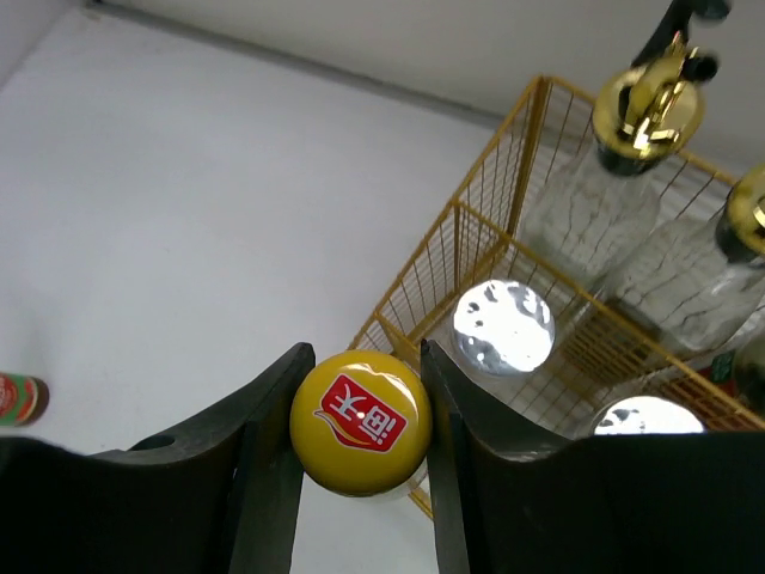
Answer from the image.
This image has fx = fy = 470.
In this image, is the shaker at <503, 325> narrower than 2.5 centimeters?
=> no
Which one is more in the foreground, the sauce bottle at <360, 421> or the shaker at <503, 325>?
=> The sauce bottle is in front.
